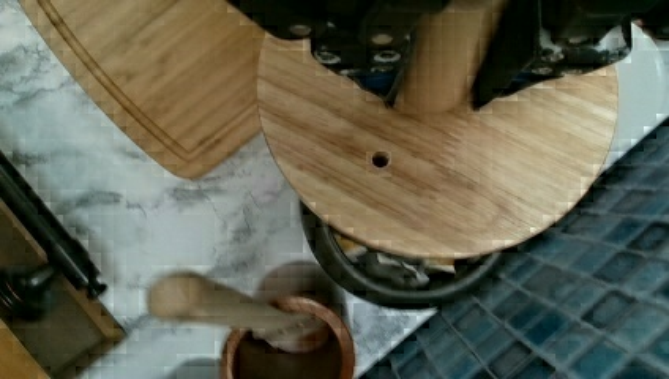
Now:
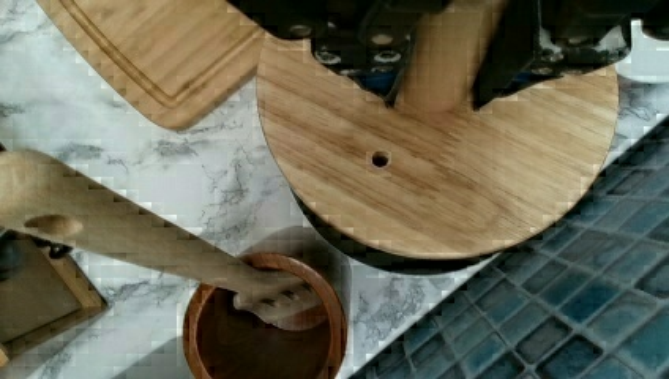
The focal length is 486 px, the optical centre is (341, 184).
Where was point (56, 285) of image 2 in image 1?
[84, 320]
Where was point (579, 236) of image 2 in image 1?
[539, 269]
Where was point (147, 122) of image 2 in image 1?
[164, 171]
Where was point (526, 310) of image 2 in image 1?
[496, 334]
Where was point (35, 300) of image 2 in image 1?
[71, 336]
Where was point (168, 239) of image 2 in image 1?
[242, 305]
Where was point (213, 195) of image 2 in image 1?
[224, 234]
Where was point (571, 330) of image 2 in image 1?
[532, 352]
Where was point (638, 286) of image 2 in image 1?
[583, 318]
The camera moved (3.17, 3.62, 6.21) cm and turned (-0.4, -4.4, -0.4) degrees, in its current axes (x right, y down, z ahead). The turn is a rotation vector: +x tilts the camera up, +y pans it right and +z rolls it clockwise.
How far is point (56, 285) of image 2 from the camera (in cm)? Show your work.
In image 1: (84, 320)
Lens distortion: small
Corrected for the turn = (84, 320) rotated by (0.4, 4.4, 0.4) degrees = (130, 310)
Parallax in x = 130 - 56 = 74 px
Pixels from centre = 130 - 341 = -211 px
Depth = (focal length * move right - pixels from centre * move ahead) / parallax = (486 * 3.17 - (-211) * 6.21) / 74 = (1540.62 - (-1310.31)) / 74 = 2850.93 / 74 = 38.5 cm
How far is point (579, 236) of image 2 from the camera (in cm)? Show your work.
In image 1: (539, 269)
Lens distortion: small
Corrected for the turn = (539, 269) rotated by (0.4, 4.4, 0.4) degrees = (583, 270)
Parallax in y = 270 - 236 = 34 px
Pixels from centre = 270 - 184 = 86 px
Depth = (focal length * move down - pixels from centre * move ahead) / parallax = (486 * 3.62 - 86 * 6.21) / 34 = (1759.32 - 534.06) / 34 = 1225.26 / 34 = 36.0 cm
